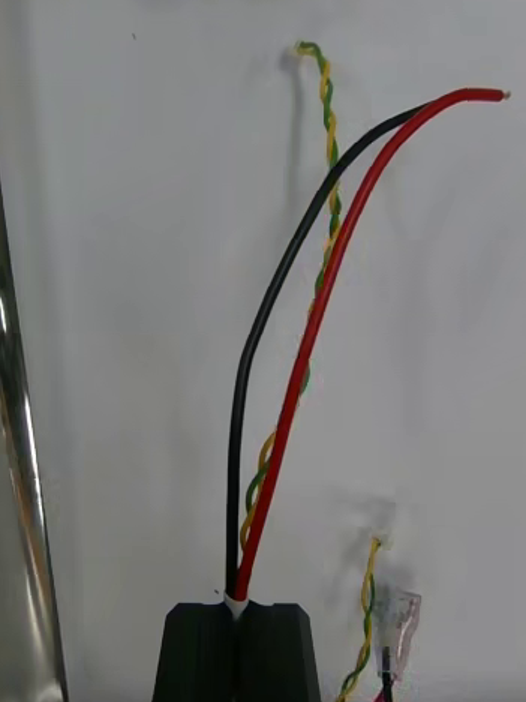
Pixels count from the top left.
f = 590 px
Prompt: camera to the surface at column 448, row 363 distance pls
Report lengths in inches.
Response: About 5.7 in

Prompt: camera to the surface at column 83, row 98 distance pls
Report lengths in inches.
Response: About 4.8 in

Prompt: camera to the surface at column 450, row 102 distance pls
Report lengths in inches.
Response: About 4.9 in

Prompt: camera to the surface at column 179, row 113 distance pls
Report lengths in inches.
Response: About 4.8 in

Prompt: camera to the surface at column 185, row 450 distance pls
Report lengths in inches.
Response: About 5.9 in

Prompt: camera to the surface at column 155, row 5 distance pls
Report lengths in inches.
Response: About 4.6 in

